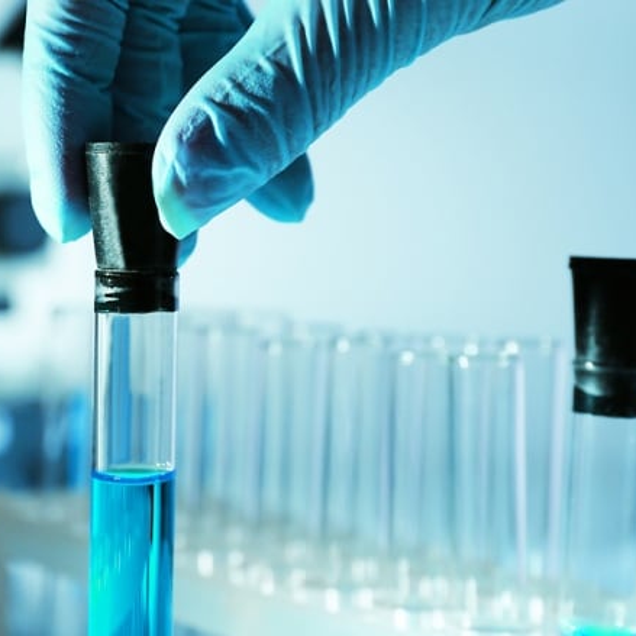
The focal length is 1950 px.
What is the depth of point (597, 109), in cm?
43.8
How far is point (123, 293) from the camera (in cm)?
30.7
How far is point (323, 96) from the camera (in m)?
0.320
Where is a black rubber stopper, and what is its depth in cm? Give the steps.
Location: (129, 231)
Opposite edges: (112, 142), (144, 312)
Apparent span = √((144 - 112)² + (312 - 142)²) = 173 px
Physical span ≈ 2.7 cm
Distance from the camera = focal length · physical span / apparent span = 1950 · 2.7 / 173 = 30.4 cm
